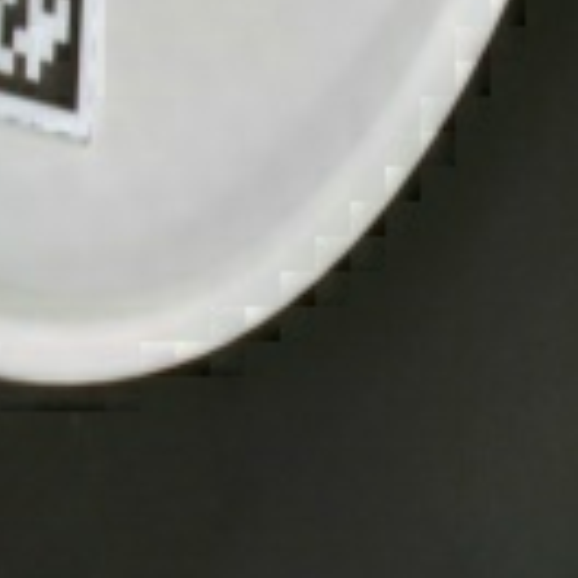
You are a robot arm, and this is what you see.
(1) Camera-to-surface at (313, 225) range? Answer in a sentence.
Solution: The distance between the lens and the surface at (313, 225) is 143 mm.
(2) Does the surface at (339, 553) appear deeper in the image than the surface at (172, 76)? Write 1 for yes and 0 for no.
Solution: 1
(3) How far off is the surface at (225, 365) from whoever took this picture? Answer in a sentence.
Solution: Looking through the camera, the surface at (225, 365) is about 154 mm away.
